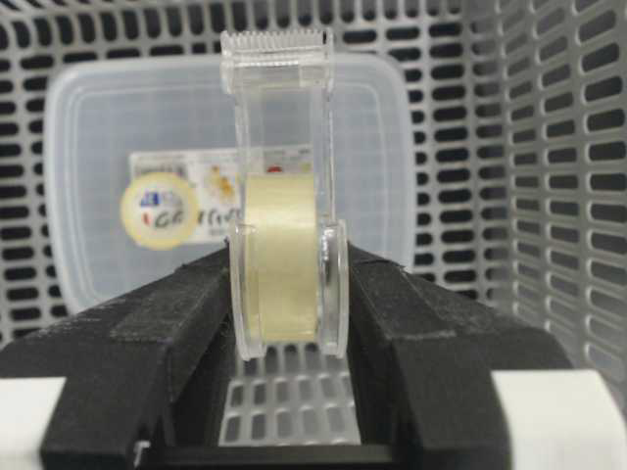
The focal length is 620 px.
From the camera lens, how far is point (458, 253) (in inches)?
17.95

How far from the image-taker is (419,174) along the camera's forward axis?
0.451m

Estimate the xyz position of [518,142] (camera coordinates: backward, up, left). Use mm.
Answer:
(-414, 59, -144)

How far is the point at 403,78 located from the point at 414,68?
0.080 metres

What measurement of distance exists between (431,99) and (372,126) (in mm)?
96

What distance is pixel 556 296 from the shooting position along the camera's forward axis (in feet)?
1.259

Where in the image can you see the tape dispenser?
[287, 256]

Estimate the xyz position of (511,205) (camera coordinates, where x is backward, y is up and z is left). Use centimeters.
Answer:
(-42.5, 1.8, -14.3)

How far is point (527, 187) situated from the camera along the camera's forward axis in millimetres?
408

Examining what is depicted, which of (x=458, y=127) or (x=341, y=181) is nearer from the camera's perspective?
(x=341, y=181)

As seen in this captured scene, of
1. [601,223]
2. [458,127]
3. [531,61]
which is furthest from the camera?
[458,127]

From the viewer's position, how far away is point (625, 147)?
12.28 inches

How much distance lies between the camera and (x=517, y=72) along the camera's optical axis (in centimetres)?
40.4

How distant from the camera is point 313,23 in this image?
42.9 centimetres

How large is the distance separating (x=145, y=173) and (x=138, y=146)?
0.017 m

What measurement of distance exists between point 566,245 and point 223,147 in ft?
0.686

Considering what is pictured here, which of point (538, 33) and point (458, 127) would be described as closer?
point (538, 33)

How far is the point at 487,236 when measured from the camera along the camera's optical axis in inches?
17.84
